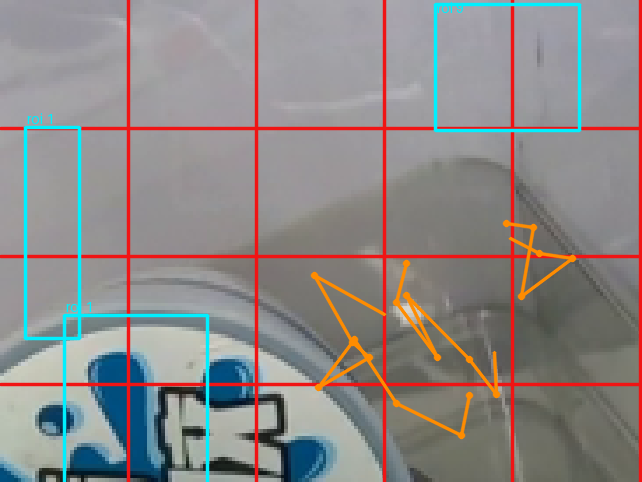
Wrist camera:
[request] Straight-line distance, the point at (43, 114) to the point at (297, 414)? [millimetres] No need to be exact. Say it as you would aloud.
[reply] three hundred thirty-one millimetres
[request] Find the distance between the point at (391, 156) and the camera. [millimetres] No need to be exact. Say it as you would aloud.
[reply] four hundred thirty millimetres
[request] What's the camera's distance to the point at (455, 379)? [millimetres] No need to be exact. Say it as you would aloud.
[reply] four hundred sixty-four millimetres
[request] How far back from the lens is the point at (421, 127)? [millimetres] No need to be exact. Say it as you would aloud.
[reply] four hundred twenty-three millimetres
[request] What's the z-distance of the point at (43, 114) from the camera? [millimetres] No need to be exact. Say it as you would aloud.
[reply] four hundred four millimetres
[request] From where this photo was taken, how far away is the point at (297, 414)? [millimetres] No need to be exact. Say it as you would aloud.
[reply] one hundred one millimetres
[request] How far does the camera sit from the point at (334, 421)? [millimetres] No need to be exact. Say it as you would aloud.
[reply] one hundred two millimetres
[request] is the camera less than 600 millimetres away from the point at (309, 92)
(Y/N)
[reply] Y
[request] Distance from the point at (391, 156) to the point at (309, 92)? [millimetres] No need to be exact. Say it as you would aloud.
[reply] forty-seven millimetres
